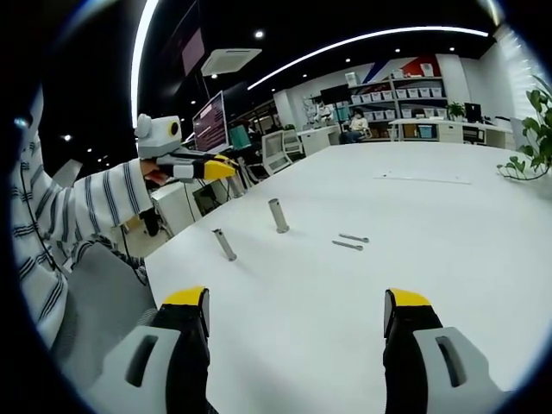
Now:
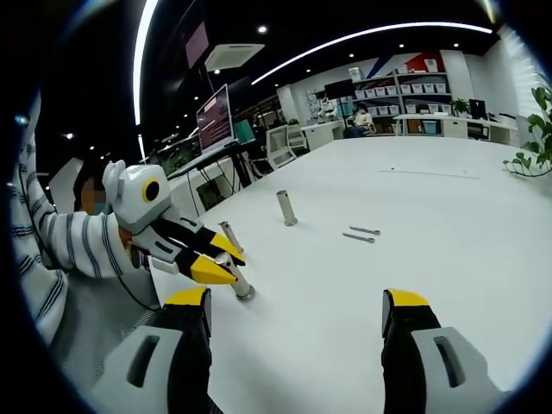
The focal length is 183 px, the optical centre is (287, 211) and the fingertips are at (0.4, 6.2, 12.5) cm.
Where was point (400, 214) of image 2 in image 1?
[391, 220]
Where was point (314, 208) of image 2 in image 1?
[306, 215]
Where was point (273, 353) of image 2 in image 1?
[267, 354]
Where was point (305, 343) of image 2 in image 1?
[297, 346]
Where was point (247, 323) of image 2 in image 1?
[242, 326]
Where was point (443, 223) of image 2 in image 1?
[434, 229]
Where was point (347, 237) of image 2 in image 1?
[337, 244]
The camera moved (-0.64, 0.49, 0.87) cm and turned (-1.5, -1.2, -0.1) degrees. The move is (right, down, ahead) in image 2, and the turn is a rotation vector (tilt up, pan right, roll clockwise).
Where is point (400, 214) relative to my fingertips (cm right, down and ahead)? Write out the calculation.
In image 1: (391, 220)
Lens distortion: too large to triangulate
Depth by eye ≈ 26.7 cm
Right of the camera ≈ 19.1 cm
Down from the camera ≈ 0.5 cm
From the fingertips = (right, down, depth) − fingertips = (19.1, 0.5, 26.7) − (0.4, 6.2, 12.5) = (18.7, -5.7, 14.2) cm
Between the fingers? no
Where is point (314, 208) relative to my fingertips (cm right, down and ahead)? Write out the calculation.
In image 1: (306, 215)
Lens distortion: small
With the camera's turn undone = (306, 215) rotated by (1.5, 1.2, 0.1) degrees = (310, 210)
Shift in x = 310 − 314 = -4 px, too small to triangulate
Depth by eye ≈ 37.6 cm
Right of the camera = (x − centre x) × depth ÷ focal length = (314 − 287) × 37.6 ÷ 183 = 5.5 cm
Down from the camera = (y − centre y) × depth ÷ focal length = (208 − 211) × 37.6 ÷ 183 = -0.6 cm
From the fingertips = (right, down, depth) − fingertips = (5.5, -0.6, 37.6) − (0.4, 6.2, 12.5) = (5.1, -6.8, 25.1) cm
Between the fingers? no
